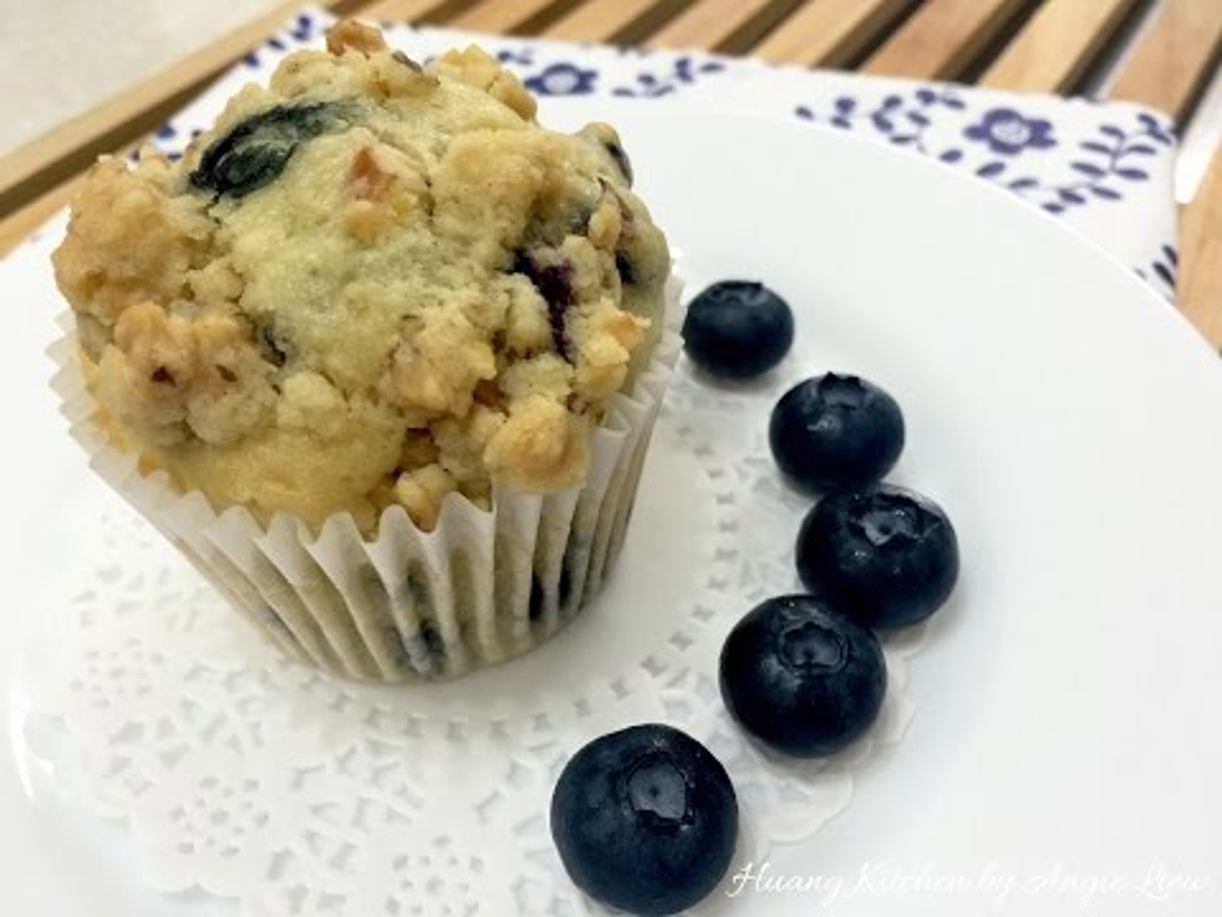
Q1. The blueberry muffin at 370,306 is how far from the white paper cupcake liner at 403,564?
A1. Approximately 1.2 in.

Q2. Grasp planning: width of the blueberry muffin?
A2. My estimate is 2.8 in.

